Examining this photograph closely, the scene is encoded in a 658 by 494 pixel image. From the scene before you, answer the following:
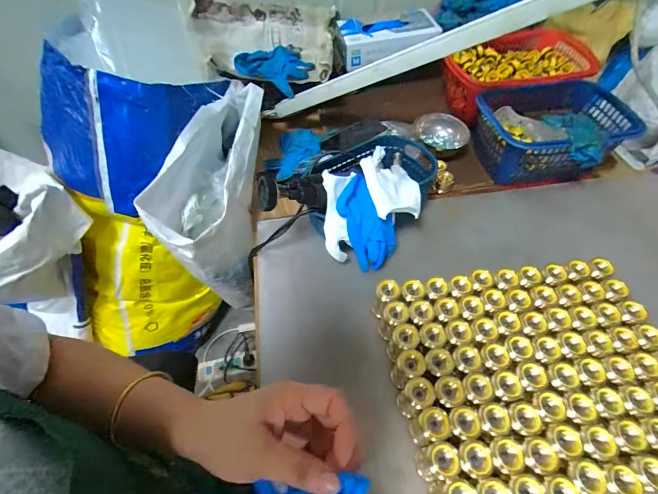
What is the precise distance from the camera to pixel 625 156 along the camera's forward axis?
0.64m

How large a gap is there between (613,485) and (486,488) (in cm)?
12.3

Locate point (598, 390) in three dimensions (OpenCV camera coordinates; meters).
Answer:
(0.296, 0.157, 0.357)

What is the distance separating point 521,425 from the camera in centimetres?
34.1

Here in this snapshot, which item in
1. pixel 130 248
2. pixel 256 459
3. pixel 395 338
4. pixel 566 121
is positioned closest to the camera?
pixel 256 459

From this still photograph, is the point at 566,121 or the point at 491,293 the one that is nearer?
the point at 491,293

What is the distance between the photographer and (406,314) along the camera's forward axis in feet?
1.34

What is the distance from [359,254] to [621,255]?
16.66 inches

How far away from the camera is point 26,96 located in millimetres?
789

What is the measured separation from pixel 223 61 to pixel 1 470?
0.79 meters

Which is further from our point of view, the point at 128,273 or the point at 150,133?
the point at 128,273

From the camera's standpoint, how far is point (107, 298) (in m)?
0.80

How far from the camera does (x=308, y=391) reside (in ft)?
0.77

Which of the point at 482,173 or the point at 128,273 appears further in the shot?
the point at 128,273

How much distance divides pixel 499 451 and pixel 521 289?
19.4 cm

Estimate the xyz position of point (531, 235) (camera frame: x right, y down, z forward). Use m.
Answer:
(0.345, -0.020, 0.554)

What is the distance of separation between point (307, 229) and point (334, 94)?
278 mm

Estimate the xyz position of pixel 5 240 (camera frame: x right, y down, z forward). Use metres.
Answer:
(-0.519, -0.010, 0.522)

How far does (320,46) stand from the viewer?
2.597 ft

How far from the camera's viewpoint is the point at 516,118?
57.9 cm

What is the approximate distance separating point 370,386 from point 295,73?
673mm

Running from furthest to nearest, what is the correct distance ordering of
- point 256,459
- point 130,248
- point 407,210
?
1. point 130,248
2. point 407,210
3. point 256,459

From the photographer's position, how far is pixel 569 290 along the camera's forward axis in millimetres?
426
